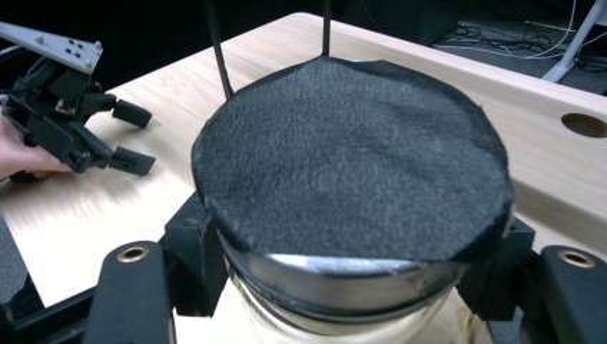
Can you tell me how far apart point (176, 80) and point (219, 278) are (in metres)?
0.47

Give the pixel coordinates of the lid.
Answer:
(351, 159)

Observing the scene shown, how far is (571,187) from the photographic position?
302 mm

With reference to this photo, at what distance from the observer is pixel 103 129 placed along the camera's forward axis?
0.40 m

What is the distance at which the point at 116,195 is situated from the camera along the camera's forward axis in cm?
31.9

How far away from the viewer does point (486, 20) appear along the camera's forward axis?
1.99m

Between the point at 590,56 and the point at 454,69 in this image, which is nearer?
the point at 454,69

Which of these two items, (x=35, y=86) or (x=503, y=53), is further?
(x=503, y=53)

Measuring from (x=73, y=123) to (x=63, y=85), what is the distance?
36mm

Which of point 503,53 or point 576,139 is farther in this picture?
point 503,53

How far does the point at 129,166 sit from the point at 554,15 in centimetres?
233.1

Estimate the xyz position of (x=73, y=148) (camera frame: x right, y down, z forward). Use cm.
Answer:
(-20.3, -2.1, 27.4)

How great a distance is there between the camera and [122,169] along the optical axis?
315mm

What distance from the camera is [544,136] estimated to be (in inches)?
14.04

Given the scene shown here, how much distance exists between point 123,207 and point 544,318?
335 mm

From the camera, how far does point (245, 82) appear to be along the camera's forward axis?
18.50 inches

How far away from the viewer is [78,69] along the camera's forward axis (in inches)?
10.62

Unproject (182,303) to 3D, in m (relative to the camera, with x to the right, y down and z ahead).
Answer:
(-0.029, 0.032, 0.075)
